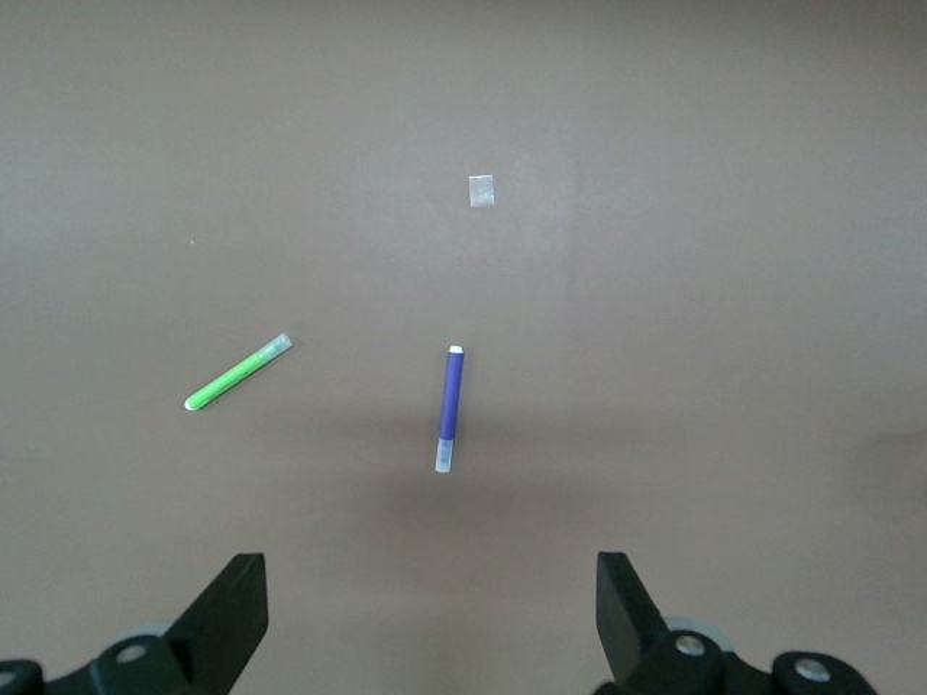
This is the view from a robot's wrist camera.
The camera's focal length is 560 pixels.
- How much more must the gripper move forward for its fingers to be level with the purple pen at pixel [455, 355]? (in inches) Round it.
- 16 inches
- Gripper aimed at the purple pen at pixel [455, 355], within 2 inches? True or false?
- true
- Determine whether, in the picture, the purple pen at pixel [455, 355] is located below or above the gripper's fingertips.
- above
